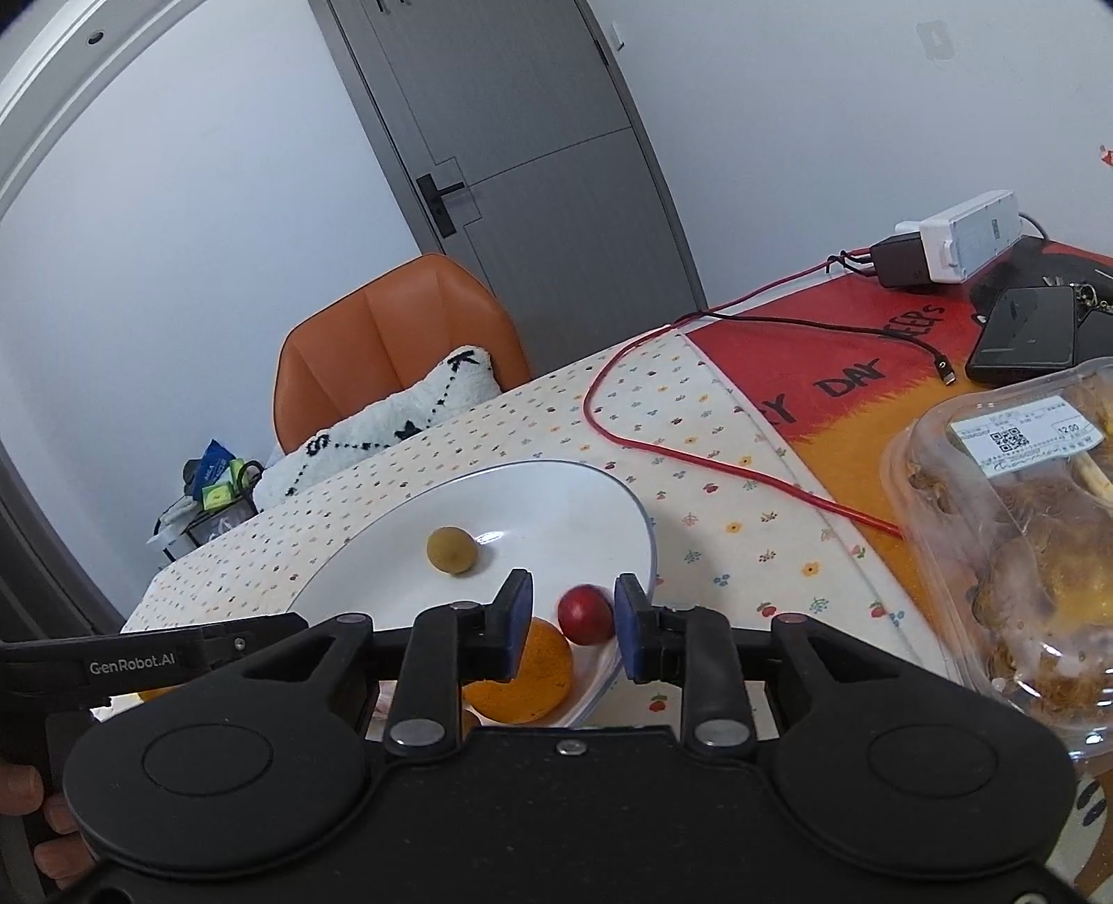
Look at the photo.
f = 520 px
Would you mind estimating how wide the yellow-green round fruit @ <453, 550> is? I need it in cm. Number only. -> 2.9
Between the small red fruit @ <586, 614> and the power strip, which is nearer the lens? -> small red fruit
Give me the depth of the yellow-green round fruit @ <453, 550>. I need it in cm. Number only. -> 27.1
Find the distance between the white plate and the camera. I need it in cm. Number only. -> 26.7
